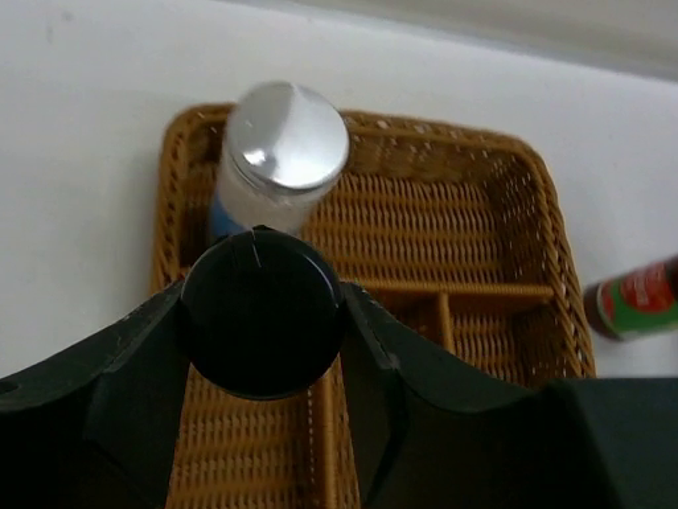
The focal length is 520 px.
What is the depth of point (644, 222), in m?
0.482
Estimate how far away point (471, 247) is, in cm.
41.9
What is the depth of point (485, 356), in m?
0.388
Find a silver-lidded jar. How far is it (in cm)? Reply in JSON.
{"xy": [286, 143], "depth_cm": 24.2}
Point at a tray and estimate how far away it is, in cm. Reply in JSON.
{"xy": [439, 217], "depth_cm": 42.1}
